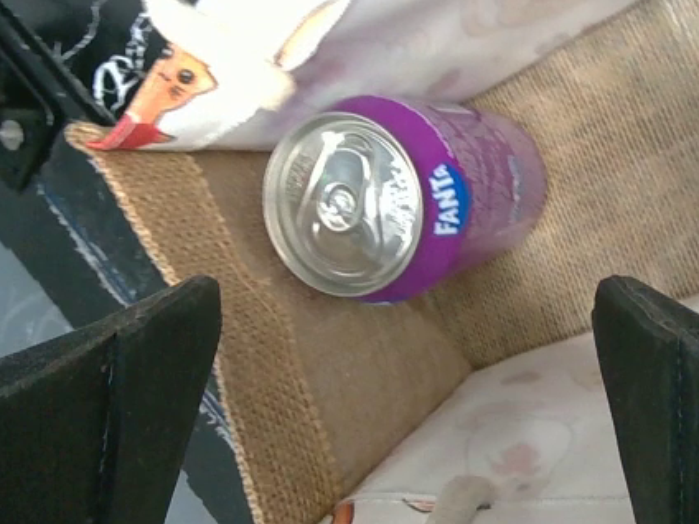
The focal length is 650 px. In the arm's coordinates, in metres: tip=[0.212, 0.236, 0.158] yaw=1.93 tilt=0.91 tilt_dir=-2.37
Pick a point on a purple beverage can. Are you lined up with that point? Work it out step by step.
Purple beverage can: pixel (394, 200)
Where the gripper would land, going straight down: (562, 232)
Offset right in the image: about -0.020 m
Offset up in the image: about 0.018 m
Image right, in the arm's axes = (cos(yaw), sin(yaw)) = (cos(1.93), sin(1.93)) = (-0.352, 0.936)
Image up, in the arm's axes = (-sin(yaw), cos(yaw)) = (-0.936, -0.352)
Move = offset right * image right + offset up * image up = -0.020 * (-0.352, 0.936) + 0.018 * (-0.936, -0.352) = (-0.010, -0.025) m
Target = tip + move = (0.212, 0.236) + (-0.010, -0.025) = (0.202, 0.211) m
Distance to move = sqrt((-0.010)^2 + (-0.025)^2) = 0.027 m
Lined up (within 0.02 m)? 0.027 >= 0.02, so no
